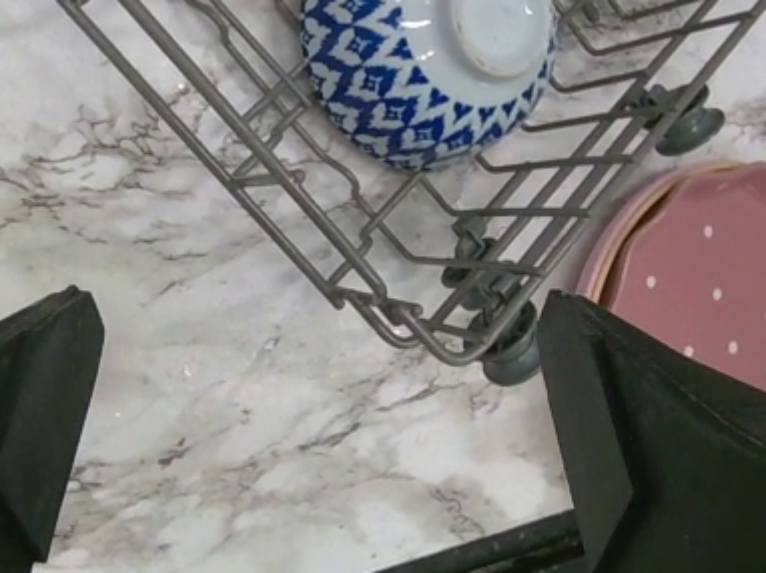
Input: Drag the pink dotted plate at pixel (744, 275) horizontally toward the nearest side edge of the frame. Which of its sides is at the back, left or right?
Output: left
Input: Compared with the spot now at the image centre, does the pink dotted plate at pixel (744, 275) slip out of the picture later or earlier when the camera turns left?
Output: earlier
